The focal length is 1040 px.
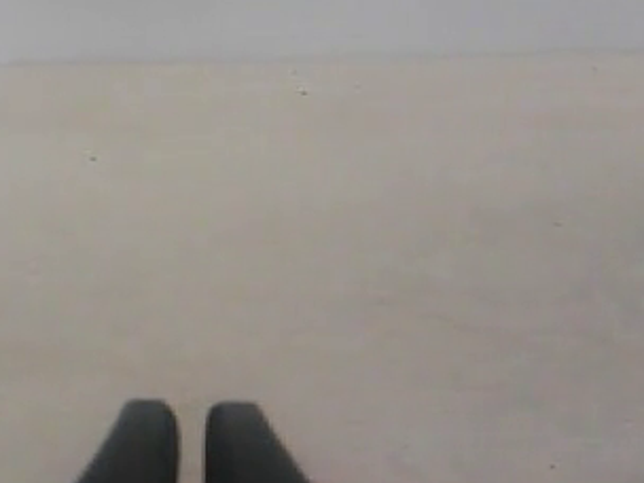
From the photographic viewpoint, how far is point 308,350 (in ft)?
1.396

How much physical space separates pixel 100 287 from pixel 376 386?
0.132 meters

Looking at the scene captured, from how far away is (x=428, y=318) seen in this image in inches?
17.64

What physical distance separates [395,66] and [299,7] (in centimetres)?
7.2

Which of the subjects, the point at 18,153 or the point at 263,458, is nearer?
the point at 263,458

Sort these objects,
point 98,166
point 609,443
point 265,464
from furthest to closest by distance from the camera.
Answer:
point 98,166
point 609,443
point 265,464

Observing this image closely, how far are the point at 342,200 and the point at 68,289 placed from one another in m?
0.147

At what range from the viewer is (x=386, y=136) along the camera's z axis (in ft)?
1.907

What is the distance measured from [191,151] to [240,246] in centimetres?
9.6

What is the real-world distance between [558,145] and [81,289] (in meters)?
0.275

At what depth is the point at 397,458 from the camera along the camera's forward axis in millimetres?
379

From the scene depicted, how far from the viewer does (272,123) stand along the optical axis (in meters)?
0.591

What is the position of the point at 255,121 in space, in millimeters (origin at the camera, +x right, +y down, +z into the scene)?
(-38, -68, 593)

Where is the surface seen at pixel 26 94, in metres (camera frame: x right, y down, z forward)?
(-0.177, -0.089, 0.611)

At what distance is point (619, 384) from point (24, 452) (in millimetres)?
228

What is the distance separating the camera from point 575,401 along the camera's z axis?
1.345ft

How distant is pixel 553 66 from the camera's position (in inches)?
26.17

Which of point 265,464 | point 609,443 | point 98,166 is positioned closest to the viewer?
point 265,464

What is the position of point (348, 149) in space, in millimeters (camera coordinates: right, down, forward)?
(14, -50, 568)

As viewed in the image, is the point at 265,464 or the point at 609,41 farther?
the point at 609,41

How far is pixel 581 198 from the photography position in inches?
21.08

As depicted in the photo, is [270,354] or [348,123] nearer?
[270,354]

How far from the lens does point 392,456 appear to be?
14.91 inches
